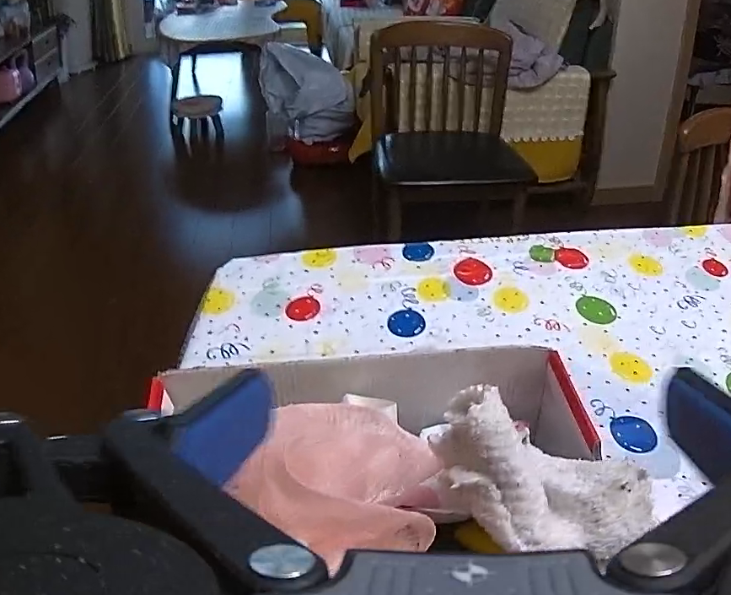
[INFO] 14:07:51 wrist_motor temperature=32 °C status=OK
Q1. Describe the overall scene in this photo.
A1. A gripper is held over an open box with pink and white soft items in it, on a table with a colourful patterned covering. Behind it is a lived-in room with a dark wooden floor, chairs, a small stool and some piled-up fabric.

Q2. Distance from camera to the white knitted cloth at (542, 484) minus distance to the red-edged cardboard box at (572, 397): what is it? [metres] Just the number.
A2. -0.08

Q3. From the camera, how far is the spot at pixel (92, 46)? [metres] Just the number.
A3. 4.11

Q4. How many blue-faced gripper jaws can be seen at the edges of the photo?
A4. There are two blue-faced gripper jaws.

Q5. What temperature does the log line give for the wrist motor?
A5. 32 °C

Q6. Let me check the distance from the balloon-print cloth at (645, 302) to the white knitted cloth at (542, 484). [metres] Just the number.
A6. 0.40

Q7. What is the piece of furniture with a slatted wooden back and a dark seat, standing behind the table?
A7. It is a wooden chair.

